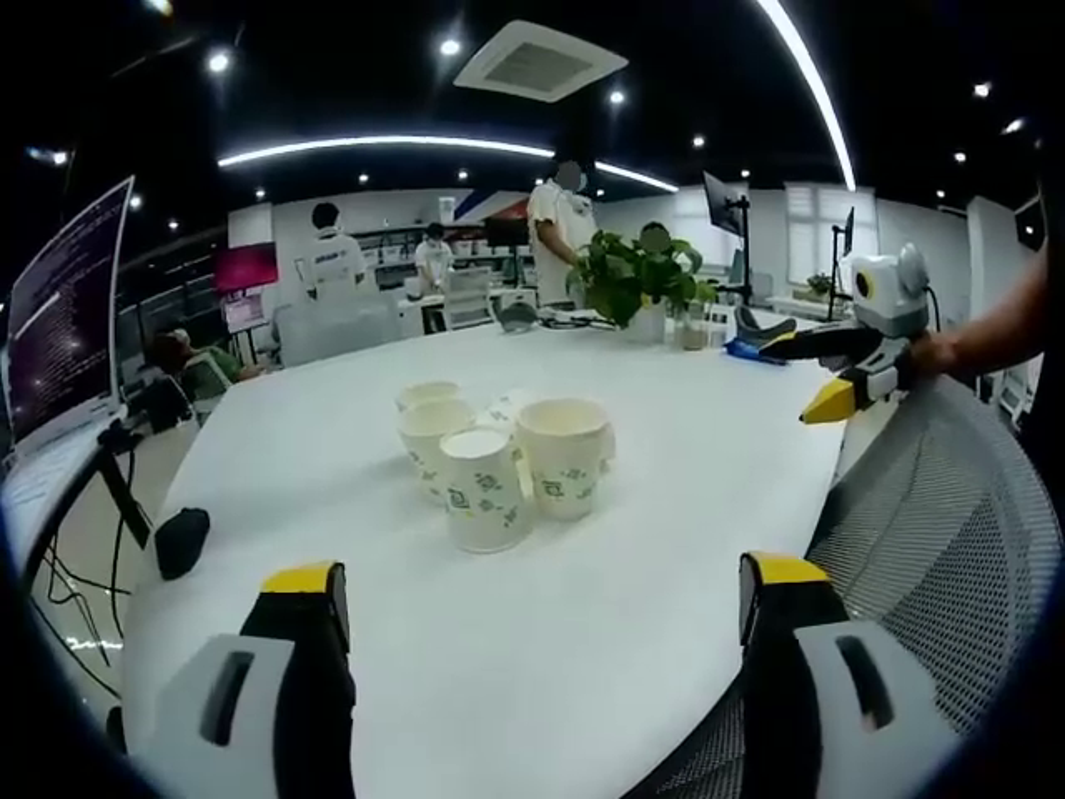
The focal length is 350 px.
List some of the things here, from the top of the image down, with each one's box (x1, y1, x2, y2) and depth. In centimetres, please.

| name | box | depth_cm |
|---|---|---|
| black computer monitor | [702, 171, 744, 236] | 178.9 |
| black computer monitor | [484, 218, 529, 246] | 397.5 |
| green potted plant | [569, 226, 702, 341] | 80.0 |
| green potted plant | [805, 273, 832, 301] | 298.3 |
| glass jar | [681, 300, 707, 351] | 82.8 |
| blue object | [726, 338, 787, 366] | 75.5 |
| white paper cup | [396, 381, 459, 413] | 37.4 |
| white paper cup | [399, 400, 474, 504] | 28.7 |
| white paper cup | [518, 400, 614, 519] | 25.6 |
| white paper cup | [439, 428, 532, 553] | 24.8 |

